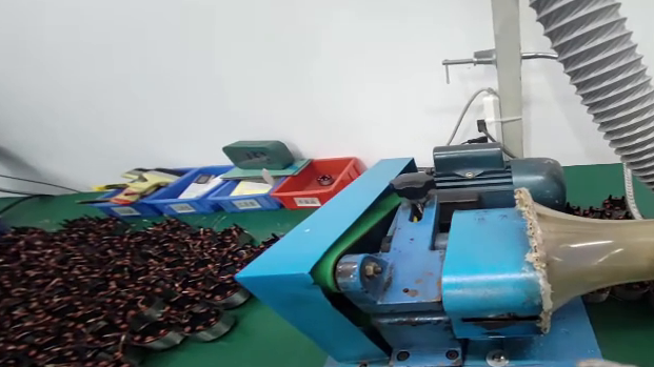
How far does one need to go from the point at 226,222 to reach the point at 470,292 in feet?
2.049

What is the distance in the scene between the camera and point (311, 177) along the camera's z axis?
920 mm

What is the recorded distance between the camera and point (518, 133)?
1.931 ft

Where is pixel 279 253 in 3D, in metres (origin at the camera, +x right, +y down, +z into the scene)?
(-0.033, 0.068, 0.274)

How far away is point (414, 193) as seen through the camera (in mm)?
332

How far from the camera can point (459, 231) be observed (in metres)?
0.281

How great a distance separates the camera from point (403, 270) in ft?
0.903

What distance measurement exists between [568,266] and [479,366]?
0.160 meters

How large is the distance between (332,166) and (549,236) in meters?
0.714

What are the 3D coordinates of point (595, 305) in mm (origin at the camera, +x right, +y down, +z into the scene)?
(313, 200, 312)

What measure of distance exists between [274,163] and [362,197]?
1.904 feet

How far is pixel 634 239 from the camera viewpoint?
202mm

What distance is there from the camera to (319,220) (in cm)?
32.4

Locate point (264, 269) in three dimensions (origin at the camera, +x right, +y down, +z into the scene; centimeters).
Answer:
(-4.0, 7.8, 25.6)

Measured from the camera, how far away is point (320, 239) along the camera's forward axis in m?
0.279

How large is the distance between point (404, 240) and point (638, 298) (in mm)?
310

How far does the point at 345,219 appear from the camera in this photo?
0.312m
